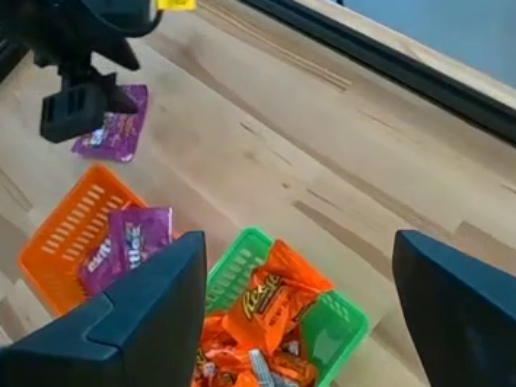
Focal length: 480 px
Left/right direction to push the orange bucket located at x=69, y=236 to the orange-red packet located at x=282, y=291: right.
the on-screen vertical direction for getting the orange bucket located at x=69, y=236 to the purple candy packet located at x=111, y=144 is up
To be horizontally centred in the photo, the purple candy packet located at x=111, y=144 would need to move right.
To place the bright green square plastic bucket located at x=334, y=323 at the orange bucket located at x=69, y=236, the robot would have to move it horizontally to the left in the image.
